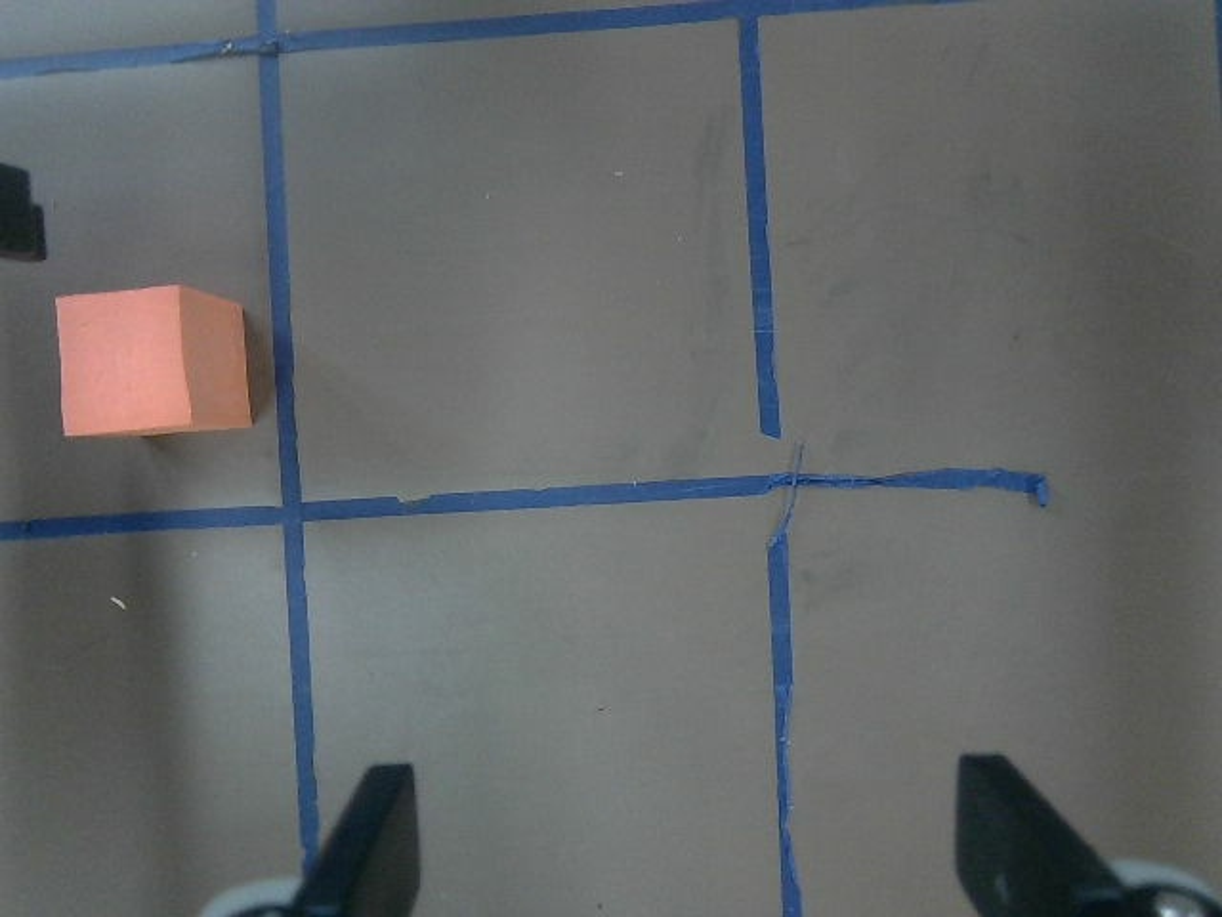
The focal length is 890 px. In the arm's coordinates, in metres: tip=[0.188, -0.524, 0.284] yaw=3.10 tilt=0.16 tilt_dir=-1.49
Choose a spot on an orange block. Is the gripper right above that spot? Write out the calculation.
Orange block: at (149, 358)
Going straight down, the gripper lands at: (656, 605)
Error right in the picture ≈ -0.221 m
Error up in the picture ≈ 0.119 m
Picture right, in the arm's axes = (cos(yaw), sin(yaw)) = (cos(3.10), sin(3.10)) = (-0.999, 0.042)
Picture up, in the arm's axes = (-sin(yaw), cos(yaw)) = (-0.042, -0.999)
Move = error right × picture right + error up × picture up = -0.221 × (-0.999, 0.042) + 0.119 × (-0.042, -0.999) = (0.216, -0.128) m
Goal = tip + move = (0.188, -0.524) + (0.216, -0.128) = (0.404, -0.652) m
Distance to move = √(0.216² + (-0.128)²) = 0.251 m
Lined up (within 0.02 m)? 0.251 ≥ 0.02, so no
